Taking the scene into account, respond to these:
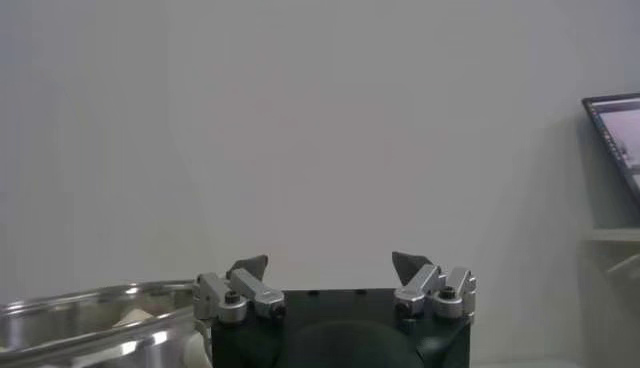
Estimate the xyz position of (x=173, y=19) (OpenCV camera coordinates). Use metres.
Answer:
(-0.320, -0.366, 0.703)

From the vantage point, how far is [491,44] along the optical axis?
2.185 feet

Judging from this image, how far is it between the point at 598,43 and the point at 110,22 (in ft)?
3.324

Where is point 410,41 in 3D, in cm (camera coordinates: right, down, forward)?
(18.2, -30.5, 67.4)

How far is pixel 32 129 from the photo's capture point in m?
0.668

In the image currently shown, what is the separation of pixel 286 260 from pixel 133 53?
54.0 cm

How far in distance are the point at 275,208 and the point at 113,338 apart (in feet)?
1.469

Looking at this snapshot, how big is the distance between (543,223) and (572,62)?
33.0cm

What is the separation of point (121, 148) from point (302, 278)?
0.450 meters

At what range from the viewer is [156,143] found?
2.183ft

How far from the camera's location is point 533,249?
2.019 feet

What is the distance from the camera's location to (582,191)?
62.2 centimetres

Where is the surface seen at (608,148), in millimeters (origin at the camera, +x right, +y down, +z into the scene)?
(506, -73, 576)

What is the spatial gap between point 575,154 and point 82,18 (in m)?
1.053

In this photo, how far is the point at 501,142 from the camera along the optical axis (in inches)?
25.26

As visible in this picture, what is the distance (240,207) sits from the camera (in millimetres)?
647

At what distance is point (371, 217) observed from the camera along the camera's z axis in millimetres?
636

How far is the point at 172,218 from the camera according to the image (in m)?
0.647
